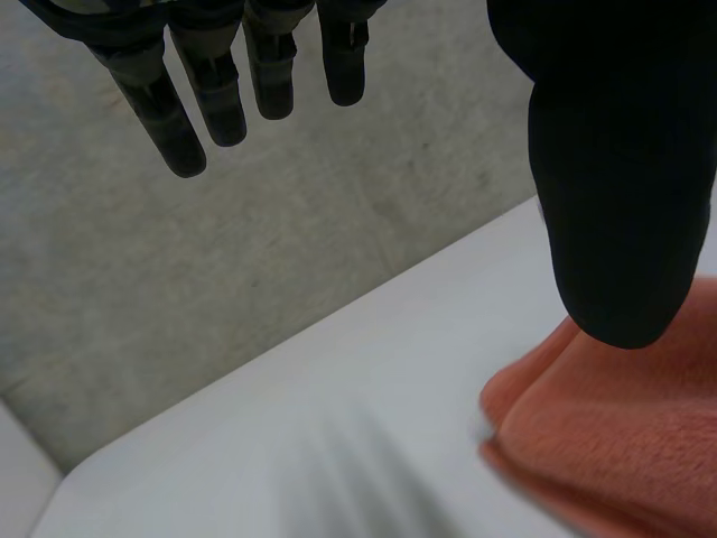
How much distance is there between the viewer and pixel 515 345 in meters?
0.392

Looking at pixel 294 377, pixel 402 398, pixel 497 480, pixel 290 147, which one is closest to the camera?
pixel 497 480

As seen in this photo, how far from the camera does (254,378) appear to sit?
1.978 ft

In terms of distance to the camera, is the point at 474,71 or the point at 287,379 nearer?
the point at 287,379

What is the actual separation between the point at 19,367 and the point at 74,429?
11.3cm

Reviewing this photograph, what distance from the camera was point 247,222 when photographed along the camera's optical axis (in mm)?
647

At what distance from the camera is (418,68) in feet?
2.275

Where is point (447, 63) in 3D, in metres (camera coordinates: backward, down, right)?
(-0.707, -0.339, 0.142)

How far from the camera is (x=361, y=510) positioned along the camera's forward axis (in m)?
0.299

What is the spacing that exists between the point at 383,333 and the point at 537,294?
186mm

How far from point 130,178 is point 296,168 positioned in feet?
0.745

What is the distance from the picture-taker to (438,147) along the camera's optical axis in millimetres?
723

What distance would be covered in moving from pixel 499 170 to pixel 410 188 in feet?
0.560

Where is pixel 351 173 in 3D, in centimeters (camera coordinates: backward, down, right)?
(-68.4, -15.5, -1.3)

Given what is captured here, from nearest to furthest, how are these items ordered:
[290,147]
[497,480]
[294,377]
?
[497,480] → [294,377] → [290,147]

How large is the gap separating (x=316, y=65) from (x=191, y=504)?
1.901ft

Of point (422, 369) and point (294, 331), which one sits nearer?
point (422, 369)

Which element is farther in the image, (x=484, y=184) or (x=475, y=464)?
(x=484, y=184)

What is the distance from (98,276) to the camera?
596 mm

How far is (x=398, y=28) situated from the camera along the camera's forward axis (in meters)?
0.675

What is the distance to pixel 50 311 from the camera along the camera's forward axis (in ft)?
1.916

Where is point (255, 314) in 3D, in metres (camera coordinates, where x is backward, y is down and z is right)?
(-0.669, 0.063, -0.158)

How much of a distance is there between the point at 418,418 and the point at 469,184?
0.494 m
